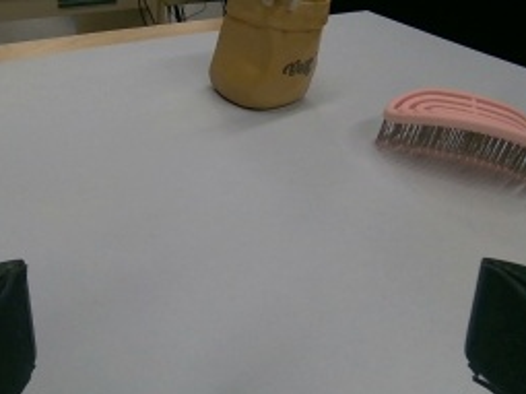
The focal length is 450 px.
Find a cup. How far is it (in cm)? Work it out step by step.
Location: (271, 54)
Opposite edges: (213, 54), (316, 54)
Size in pixels = 316 - 213 = 103 px
True size ≈ 7.8 cm
Depth = focal length * true size / size in pixels = 450 * 7.8 / 103 = 34.1 cm
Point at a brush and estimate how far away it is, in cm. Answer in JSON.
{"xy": [469, 116], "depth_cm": 30.3}
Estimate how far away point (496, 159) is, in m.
0.322
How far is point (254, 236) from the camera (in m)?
0.234
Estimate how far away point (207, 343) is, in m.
0.179
